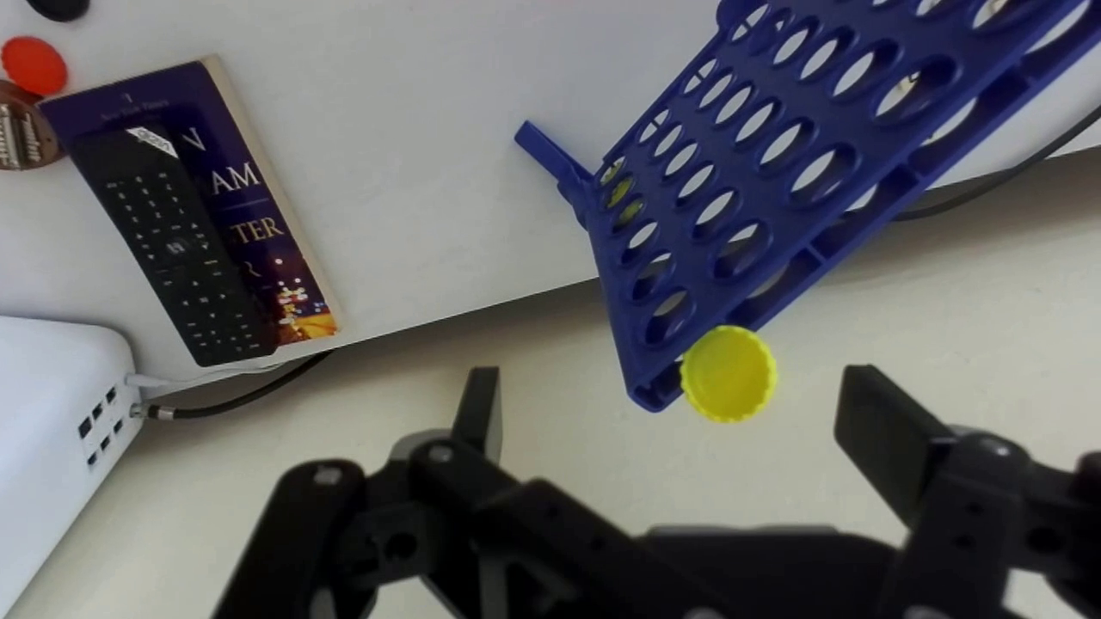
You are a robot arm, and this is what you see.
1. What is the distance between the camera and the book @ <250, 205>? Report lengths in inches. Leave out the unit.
16
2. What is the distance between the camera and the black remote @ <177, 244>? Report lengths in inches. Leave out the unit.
15
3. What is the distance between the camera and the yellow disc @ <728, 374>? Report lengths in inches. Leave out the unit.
8
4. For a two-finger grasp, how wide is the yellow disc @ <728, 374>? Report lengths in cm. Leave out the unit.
3
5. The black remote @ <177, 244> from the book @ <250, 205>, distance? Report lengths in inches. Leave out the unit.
2
